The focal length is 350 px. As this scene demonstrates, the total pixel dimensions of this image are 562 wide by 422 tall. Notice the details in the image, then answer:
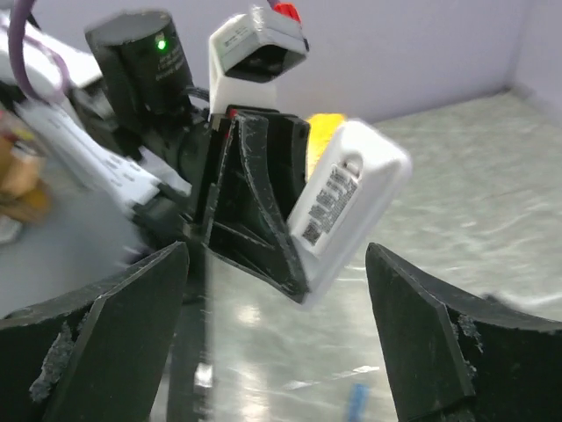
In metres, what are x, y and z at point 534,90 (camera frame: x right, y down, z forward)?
(0.544, -0.262, 0.752)

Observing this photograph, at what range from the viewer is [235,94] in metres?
0.227

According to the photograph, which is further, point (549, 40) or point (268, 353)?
point (549, 40)

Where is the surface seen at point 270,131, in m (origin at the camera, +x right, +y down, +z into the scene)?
(-0.012, -0.056, 0.248)

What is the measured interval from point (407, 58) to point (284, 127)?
60.8 cm

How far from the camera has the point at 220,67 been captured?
21.1 centimetres

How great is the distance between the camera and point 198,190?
24.1cm

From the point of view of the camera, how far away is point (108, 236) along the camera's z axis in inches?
26.37

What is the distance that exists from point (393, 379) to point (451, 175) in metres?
0.607

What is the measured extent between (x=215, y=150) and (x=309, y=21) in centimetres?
53.0

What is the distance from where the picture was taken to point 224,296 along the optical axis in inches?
21.33

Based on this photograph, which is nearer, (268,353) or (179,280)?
(179,280)

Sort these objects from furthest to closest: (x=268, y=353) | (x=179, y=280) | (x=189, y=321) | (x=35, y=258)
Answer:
(x=35, y=258) > (x=189, y=321) > (x=268, y=353) > (x=179, y=280)

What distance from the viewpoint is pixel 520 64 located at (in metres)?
0.766

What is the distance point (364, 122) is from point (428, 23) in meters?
0.238

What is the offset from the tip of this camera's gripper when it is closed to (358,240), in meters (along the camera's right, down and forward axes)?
(0.048, 0.000, 0.058)

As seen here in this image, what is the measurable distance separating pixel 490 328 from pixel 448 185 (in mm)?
627

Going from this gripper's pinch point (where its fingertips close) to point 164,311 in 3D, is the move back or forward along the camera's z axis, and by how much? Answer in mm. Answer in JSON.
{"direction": "back", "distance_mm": 25}

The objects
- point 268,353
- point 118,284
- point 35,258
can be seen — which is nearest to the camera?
point 118,284

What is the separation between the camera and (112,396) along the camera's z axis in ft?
0.292

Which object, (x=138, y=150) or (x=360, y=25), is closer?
(x=138, y=150)

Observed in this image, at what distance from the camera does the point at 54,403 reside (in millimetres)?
70

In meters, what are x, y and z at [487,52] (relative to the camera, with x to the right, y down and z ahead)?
(0.442, -0.346, 0.754)

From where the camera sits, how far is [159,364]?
0.119 meters

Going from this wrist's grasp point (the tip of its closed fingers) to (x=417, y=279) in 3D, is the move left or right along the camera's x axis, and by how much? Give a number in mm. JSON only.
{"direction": "right", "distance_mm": 43}

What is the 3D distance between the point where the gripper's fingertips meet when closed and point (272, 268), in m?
0.085

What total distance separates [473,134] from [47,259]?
2.893 ft
